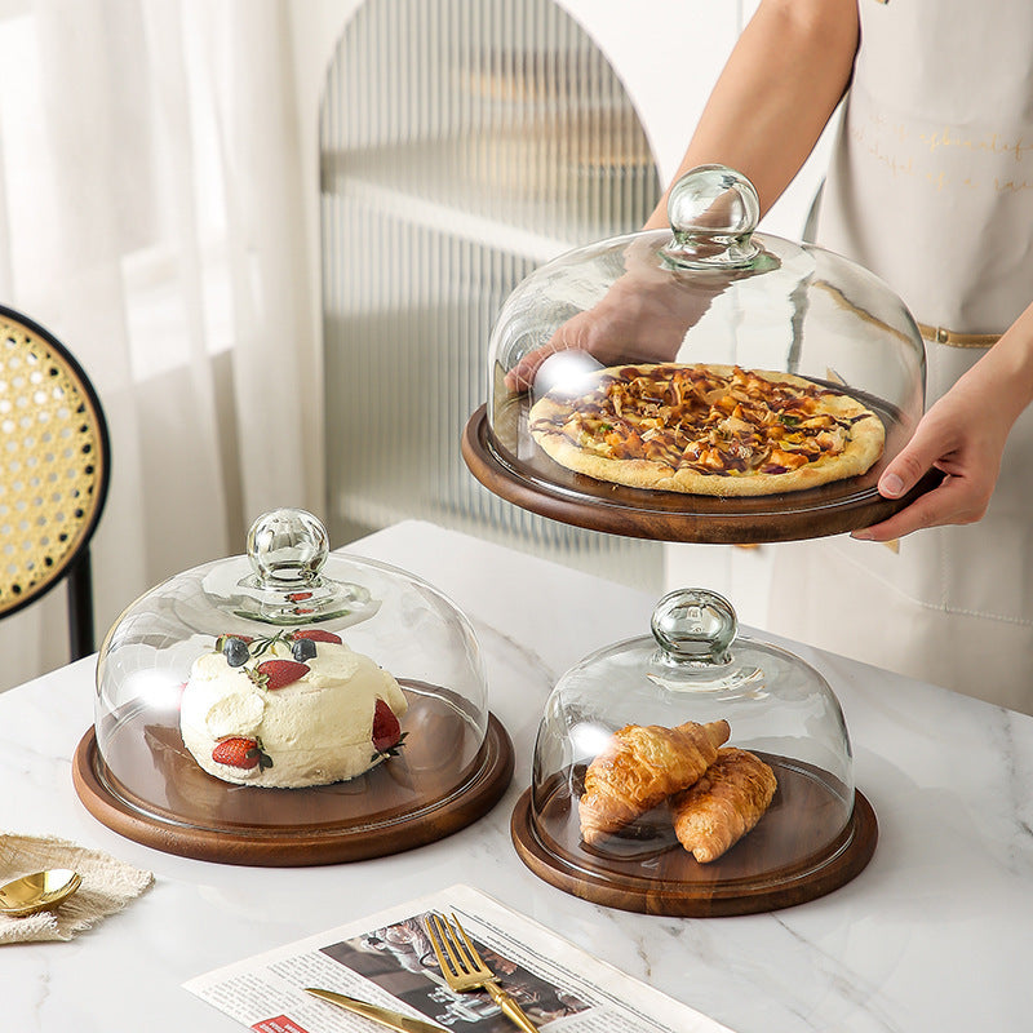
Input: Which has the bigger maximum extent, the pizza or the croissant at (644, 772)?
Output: the pizza
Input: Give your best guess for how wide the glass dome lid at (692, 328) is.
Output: 0.29m
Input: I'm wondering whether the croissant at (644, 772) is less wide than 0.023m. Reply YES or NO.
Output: NO
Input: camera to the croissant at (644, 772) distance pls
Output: 1.36m
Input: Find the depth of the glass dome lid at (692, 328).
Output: 1.47m
